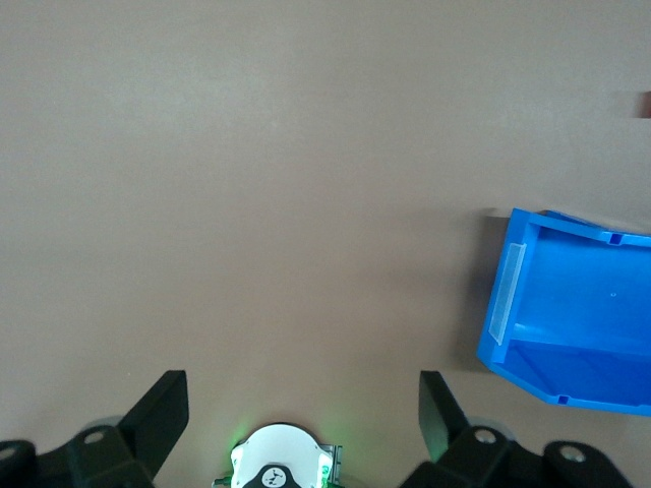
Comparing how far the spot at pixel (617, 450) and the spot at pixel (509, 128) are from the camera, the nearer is the spot at pixel (509, 128).
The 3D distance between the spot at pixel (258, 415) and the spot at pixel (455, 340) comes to 36.5 cm.
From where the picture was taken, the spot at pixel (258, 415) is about 69.5 cm away.
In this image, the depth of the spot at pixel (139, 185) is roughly 61.2 cm.
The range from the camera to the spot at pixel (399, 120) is 57.6 cm.
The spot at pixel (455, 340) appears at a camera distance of 64.9 cm.
